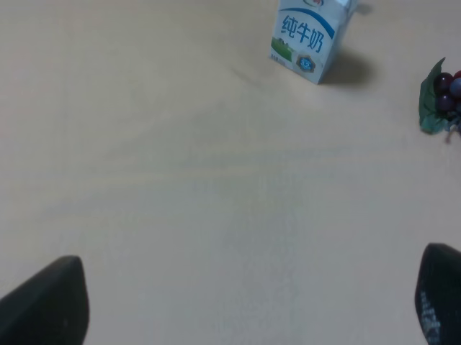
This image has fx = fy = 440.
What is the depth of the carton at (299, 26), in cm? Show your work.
Real size ≈ 6.7 cm
Opposite edges: (277, 18), (340, 43)
Size in pixels = √((340 - 277)² + (43 - 18)²) = 68 px
Distance = focal length × real size / size in pixels = 440 × 6.7 / 68 = 43.4 cm
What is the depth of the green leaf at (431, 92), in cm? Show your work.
Real size ≈ 6.3 cm
Opposite edges: (431, 70), (433, 133)
Size in pixels = √((433 - 431)² + (133 - 70)²) = 63 px
Distance = focal length × real size / size in pixels = 440 × 6.3 / 63 = 44.0 cm
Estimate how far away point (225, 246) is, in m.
0.394
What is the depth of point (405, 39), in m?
0.513
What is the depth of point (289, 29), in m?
0.444
